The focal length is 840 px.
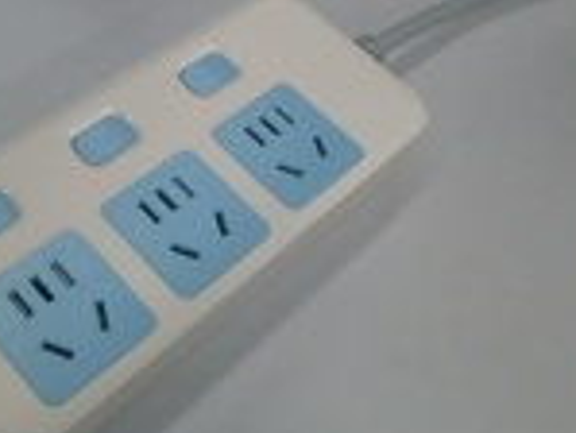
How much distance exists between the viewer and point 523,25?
355mm

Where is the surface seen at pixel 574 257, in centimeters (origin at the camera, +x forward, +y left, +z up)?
(29.7, -9.2, -1.2)

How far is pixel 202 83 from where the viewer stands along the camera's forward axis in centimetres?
24.9

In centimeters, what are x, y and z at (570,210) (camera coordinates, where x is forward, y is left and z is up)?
(30.7, -9.4, 0.3)

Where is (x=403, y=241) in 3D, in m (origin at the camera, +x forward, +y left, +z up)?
(0.278, -0.035, -0.007)

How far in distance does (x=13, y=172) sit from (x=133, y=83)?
0.155 feet

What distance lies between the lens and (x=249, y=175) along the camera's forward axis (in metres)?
0.24

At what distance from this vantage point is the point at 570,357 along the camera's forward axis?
27.5 cm

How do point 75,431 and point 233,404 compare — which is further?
point 233,404

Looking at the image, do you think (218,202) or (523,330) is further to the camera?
(523,330)

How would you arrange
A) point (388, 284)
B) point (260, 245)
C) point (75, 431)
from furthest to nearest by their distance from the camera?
point (388, 284)
point (260, 245)
point (75, 431)

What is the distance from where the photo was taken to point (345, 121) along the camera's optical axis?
0.26 meters

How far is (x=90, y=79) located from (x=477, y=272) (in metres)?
0.14

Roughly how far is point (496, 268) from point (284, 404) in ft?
0.29

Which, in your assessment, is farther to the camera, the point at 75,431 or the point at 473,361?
the point at 473,361

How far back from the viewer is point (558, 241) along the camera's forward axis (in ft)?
0.98

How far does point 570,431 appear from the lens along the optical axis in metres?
0.26

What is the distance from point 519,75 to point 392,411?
153mm

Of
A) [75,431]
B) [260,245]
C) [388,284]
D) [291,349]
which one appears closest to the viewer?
[75,431]

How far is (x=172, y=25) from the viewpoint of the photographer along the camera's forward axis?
299mm

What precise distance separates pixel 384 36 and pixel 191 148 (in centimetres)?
11.6

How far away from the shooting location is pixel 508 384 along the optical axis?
263mm

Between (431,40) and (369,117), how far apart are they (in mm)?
88
